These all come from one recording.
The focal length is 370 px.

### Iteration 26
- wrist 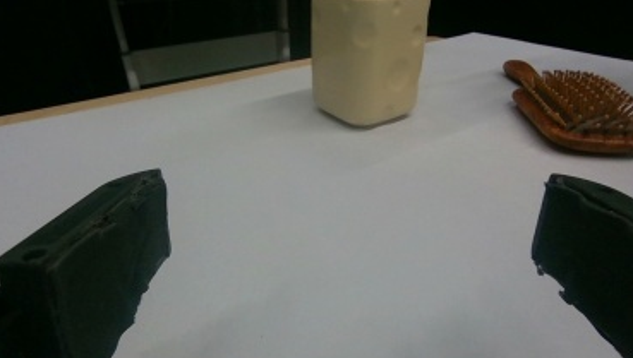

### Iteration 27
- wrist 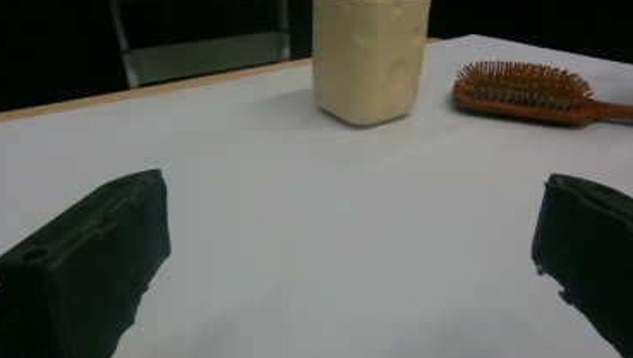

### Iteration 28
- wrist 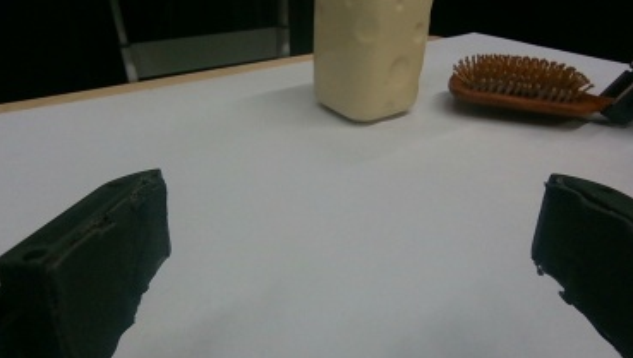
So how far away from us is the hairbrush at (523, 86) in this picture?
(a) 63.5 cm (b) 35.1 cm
(b)
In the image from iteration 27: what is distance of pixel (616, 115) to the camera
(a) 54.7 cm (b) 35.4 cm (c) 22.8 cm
(b)
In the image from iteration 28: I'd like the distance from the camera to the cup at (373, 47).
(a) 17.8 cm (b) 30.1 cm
(b)
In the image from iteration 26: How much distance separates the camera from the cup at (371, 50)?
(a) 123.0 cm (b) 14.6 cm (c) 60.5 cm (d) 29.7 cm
(d)
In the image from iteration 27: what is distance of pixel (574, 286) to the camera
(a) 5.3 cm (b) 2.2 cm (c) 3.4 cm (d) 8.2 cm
(d)
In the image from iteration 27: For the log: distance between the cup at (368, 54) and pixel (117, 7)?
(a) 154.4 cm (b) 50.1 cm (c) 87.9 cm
(a)
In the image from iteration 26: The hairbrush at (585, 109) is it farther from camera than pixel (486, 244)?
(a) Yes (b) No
(a)
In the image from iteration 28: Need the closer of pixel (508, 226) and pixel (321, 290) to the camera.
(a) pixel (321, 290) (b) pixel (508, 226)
(a)
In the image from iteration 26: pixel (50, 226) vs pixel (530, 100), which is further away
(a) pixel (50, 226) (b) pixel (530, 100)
(b)
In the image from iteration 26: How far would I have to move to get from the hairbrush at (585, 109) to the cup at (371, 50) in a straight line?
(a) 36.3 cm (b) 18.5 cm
(b)
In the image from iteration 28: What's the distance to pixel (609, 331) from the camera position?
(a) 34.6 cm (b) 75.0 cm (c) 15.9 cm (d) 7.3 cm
(d)
